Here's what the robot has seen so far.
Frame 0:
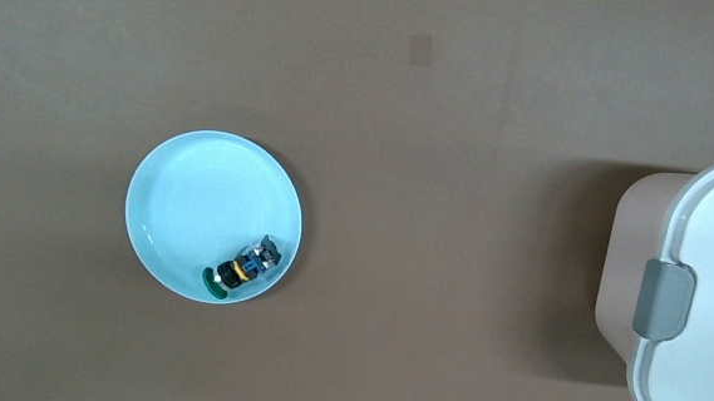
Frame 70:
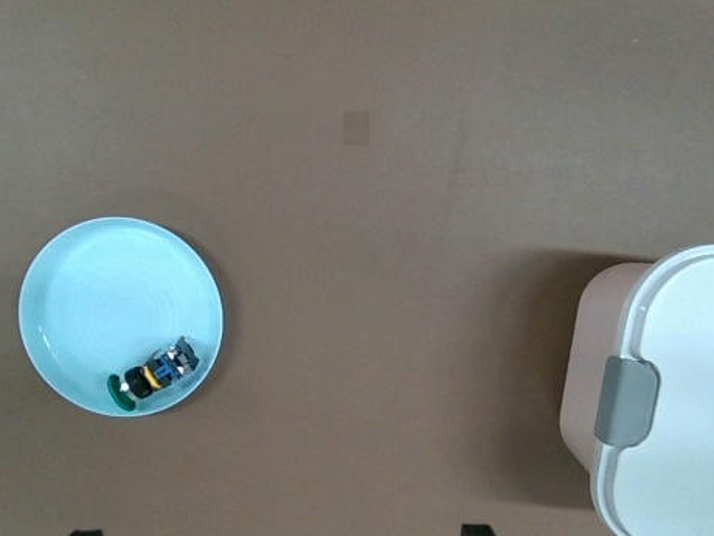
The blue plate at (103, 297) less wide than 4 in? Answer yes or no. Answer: no
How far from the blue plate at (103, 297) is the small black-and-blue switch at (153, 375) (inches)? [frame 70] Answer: 3.6
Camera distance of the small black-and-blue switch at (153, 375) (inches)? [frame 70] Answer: 21.1
